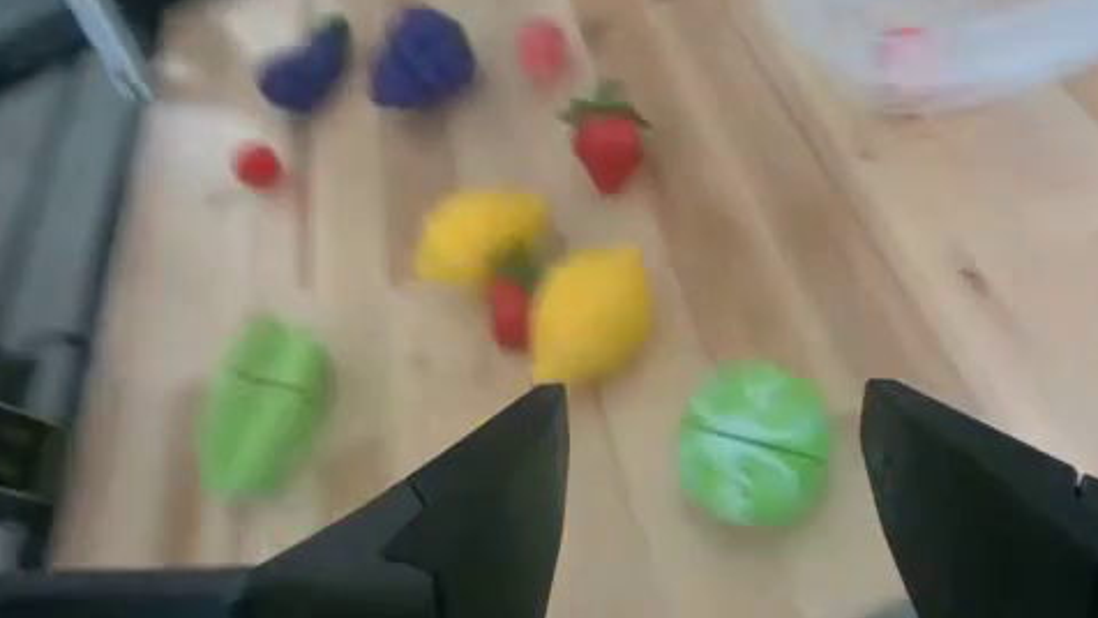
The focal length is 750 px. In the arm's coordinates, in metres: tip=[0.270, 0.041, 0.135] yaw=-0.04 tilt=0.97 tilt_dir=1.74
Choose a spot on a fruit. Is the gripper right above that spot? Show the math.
Fruit: at (753, 434)
Going straight down, the gripper lands at: (823, 604)
Error right in the picture ≈ -0.013 m
Error up in the picture ≈ 0.042 m
Picture right, in the arm's axes = (cos(yaw), sin(yaw)) = (cos(-0.04), sin(-0.04)) = (0.999, -0.040)
Picture up, in the arm's axes = (-sin(yaw), cos(yaw)) = (0.040, 0.999)
Move = error right · picture right + error up · picture up = -0.013 · (0.999, -0.040) + 0.042 · (0.040, 0.999) = (-0.011, 0.042) m
New position = tip + move = (0.270, 0.041) + (-0.011, 0.042) = (0.259, 0.083) m
Distance to move = √((-0.011)² + 0.042²) = 0.043 m
Lined up (within 0.02 m)? 0.043 ≥ 0.02, so no
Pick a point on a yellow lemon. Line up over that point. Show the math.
Yellow lemon: at (593, 298)
Going straight down, the gripper lands at: (823, 604)
Error right in the picture ≈ -0.068 m
Error up in the picture ≈ 0.102 m
Picture right, in the arm's axes = (cos(yaw), sin(yaw)) = (cos(-0.04), sin(-0.04)) = (0.999, -0.040)
Picture up, in the arm's axes = (-sin(yaw), cos(yaw)) = (0.040, 0.999)
Move = error right · picture right + error up · picture up = -0.068 · (0.999, -0.040) + 0.102 · (0.040, 0.999) = (-0.064, 0.105) m
New position = tip + move = (0.270, 0.041) + (-0.064, 0.105) = (0.206, 0.146) m
Distance to move = √((-0.064)² + 0.105²) = 0.123 m
Lined up to begin with (within 0.02 m)? 0.123 ≥ 0.02, so no
